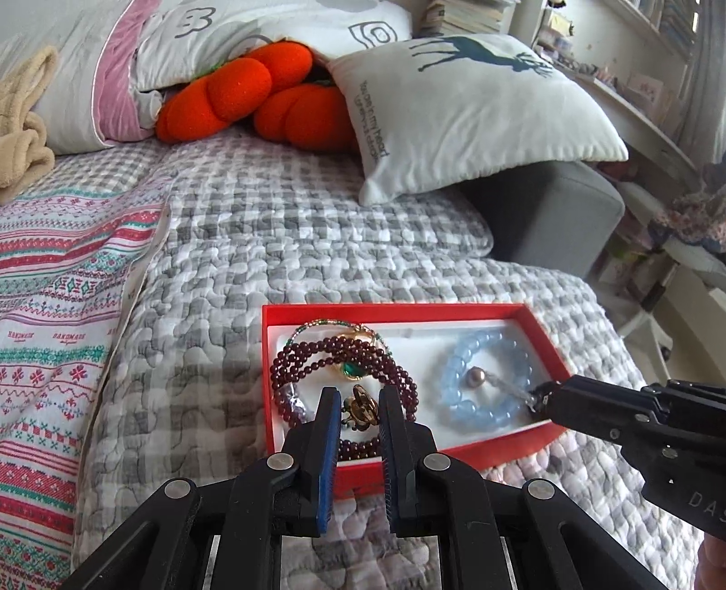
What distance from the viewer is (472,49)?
39.0 cm

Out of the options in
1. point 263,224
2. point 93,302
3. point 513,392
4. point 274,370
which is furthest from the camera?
point 263,224

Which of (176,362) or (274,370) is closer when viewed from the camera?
(274,370)

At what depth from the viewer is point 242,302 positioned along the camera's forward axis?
0.244m

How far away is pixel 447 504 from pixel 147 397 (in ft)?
0.630

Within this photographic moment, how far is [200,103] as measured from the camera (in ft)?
1.550

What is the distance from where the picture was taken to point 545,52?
2.462 feet

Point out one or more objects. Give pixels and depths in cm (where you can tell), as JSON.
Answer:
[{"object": "striped blanket", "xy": [59, 291]}, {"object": "red box", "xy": [399, 312], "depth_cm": 19.8}, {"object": "light blue bead bracelet", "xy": [480, 381]}, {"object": "dark red bead bracelet", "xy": [317, 359]}, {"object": "white deer pillow", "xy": [463, 104], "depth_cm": 35.7}, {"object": "gold ring", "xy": [360, 409]}]

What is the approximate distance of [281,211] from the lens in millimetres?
378

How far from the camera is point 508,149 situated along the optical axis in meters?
0.361

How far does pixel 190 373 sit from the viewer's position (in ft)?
0.634

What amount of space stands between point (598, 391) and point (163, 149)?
0.786 metres

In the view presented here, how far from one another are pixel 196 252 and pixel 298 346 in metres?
0.191

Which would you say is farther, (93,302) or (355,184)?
(355,184)

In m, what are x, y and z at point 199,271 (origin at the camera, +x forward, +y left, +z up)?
(0.263, 0.142, 0.029)

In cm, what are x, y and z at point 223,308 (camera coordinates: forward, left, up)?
(23.7, 10.7, -0.3)

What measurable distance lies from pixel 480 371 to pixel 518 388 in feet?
0.088

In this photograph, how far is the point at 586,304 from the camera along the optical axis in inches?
13.65
